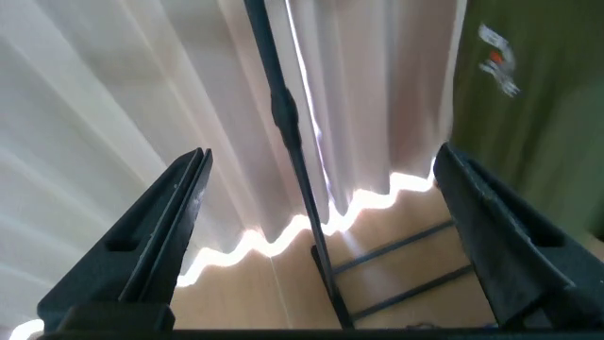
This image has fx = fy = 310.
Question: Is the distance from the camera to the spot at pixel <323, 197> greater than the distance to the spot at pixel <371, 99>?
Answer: yes

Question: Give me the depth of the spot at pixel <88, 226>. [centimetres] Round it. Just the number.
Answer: 78

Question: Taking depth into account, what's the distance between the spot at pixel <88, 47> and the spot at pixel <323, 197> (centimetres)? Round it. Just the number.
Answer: 71

